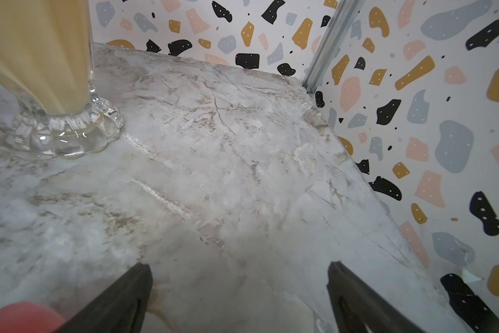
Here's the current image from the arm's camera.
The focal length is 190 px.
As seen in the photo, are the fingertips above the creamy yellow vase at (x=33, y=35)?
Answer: No.
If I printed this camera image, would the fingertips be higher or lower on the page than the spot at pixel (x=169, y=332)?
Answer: The fingertips are higher in the camera image.
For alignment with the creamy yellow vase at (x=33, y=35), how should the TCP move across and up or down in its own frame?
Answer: Move 132 mm to the left and 104 mm up.
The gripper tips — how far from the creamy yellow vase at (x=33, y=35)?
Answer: Close to 185 mm.
